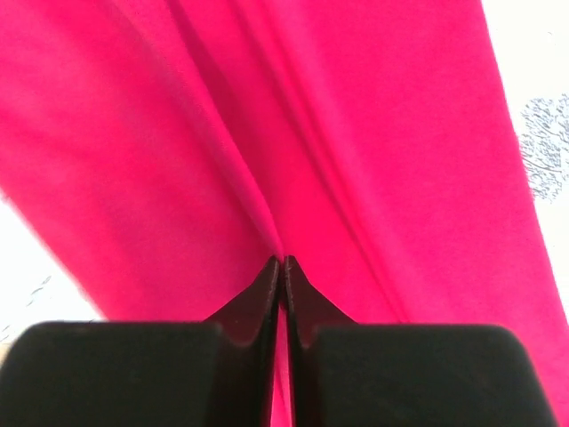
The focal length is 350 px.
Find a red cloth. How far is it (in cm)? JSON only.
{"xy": [187, 137], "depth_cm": 14.8}
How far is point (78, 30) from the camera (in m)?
0.13
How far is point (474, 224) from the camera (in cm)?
17.7
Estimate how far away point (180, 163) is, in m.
0.15
